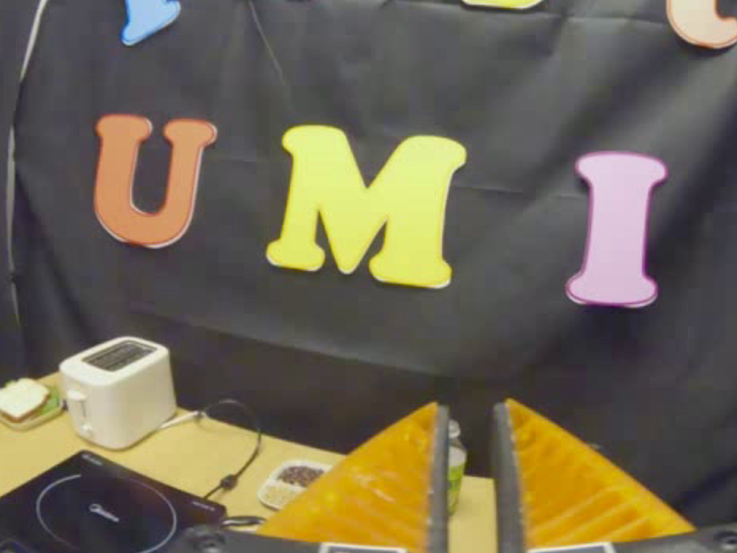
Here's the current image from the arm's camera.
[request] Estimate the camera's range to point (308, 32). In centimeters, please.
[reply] 90.4 centimeters
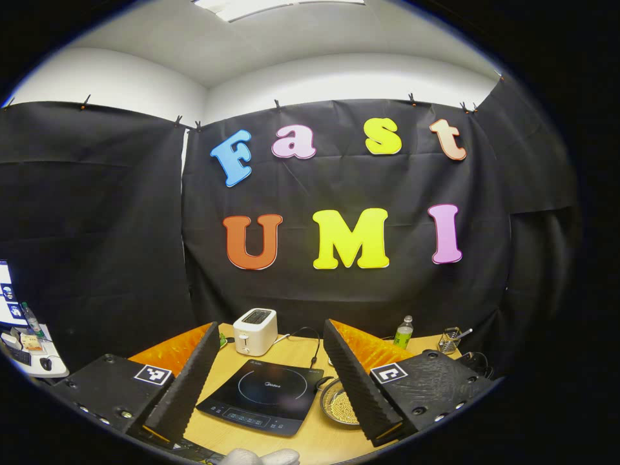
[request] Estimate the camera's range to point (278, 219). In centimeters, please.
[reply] 94.4 centimeters
